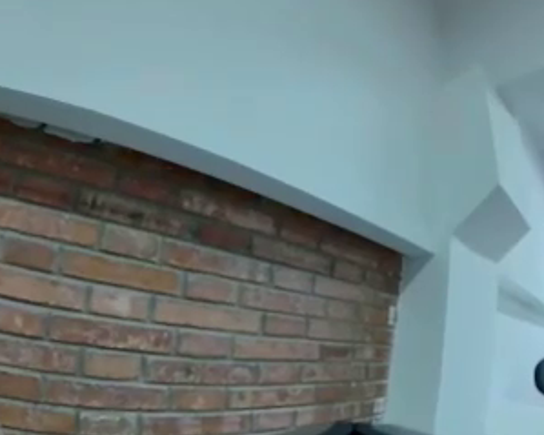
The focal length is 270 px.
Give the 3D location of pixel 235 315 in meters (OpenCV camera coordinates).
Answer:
(-0.086, 0.209, 0.584)

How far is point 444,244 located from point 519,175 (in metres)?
0.45

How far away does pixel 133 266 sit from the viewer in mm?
526

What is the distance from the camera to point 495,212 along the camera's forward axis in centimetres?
68.9

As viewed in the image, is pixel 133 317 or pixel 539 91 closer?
pixel 133 317

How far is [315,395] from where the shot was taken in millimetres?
607

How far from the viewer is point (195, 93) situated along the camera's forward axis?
1.695ft

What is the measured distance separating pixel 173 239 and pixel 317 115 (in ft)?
1.35

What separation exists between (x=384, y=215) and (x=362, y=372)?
0.47m

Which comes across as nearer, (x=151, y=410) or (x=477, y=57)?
(x=151, y=410)

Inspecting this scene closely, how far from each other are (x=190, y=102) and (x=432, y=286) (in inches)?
30.59

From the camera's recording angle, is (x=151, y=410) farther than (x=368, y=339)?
No

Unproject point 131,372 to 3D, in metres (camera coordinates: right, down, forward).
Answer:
(-0.283, 0.274, 0.467)

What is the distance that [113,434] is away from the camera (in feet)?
1.35

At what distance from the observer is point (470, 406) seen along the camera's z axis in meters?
0.61

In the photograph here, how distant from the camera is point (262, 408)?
54.5 centimetres

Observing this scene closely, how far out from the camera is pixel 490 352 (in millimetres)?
725

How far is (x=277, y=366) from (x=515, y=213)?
899mm

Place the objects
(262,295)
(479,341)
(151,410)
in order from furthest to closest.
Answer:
(479,341) > (262,295) > (151,410)

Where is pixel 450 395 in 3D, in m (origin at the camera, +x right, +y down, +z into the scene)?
(0.510, 0.514, 0.576)

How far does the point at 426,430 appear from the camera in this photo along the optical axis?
1.766ft

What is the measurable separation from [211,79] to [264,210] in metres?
0.30

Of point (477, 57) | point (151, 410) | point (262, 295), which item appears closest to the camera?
point (151, 410)
